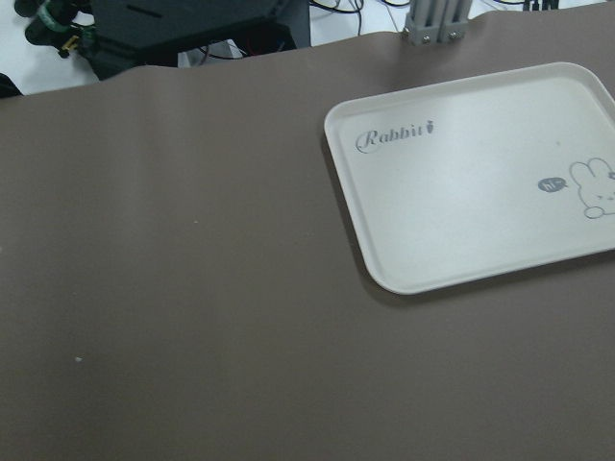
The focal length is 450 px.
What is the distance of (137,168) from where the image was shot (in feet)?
1.538

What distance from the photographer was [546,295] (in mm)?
389

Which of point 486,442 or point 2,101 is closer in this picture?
point 486,442

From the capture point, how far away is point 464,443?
1.113 feet

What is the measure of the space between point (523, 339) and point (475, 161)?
0.181m

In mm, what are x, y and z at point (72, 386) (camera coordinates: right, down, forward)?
(-195, 128, 370)

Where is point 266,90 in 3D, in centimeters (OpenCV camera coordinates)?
(-4.7, -16.3, 51.2)

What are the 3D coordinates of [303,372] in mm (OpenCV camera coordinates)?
(-4, 115, 368)

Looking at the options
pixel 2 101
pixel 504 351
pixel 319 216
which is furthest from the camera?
pixel 2 101

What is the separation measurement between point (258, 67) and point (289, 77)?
0.040m

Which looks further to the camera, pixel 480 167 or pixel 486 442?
pixel 480 167

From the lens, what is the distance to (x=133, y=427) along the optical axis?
35.4cm

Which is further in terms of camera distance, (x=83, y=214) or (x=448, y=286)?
(x=83, y=214)

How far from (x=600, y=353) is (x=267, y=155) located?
351 mm

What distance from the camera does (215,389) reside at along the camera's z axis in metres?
0.365

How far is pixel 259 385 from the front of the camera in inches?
14.35

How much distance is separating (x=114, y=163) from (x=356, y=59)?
0.298m

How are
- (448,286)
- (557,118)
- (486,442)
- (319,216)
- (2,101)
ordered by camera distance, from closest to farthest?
(486,442), (448,286), (319,216), (557,118), (2,101)

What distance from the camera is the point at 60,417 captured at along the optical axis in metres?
0.360

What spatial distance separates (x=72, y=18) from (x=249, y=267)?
1.597ft

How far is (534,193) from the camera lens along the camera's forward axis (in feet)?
1.428

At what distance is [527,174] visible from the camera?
445mm

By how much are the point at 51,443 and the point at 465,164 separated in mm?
445
